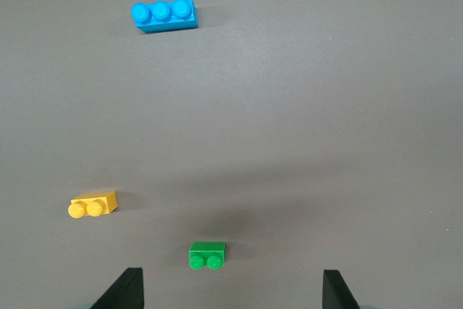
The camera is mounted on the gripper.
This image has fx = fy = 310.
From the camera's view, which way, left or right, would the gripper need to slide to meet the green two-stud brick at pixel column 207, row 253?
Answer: left
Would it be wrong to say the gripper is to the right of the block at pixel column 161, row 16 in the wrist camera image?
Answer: no
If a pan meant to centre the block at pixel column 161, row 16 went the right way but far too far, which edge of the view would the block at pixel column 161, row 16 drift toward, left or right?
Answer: right
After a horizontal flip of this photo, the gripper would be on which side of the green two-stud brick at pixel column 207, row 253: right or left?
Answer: left
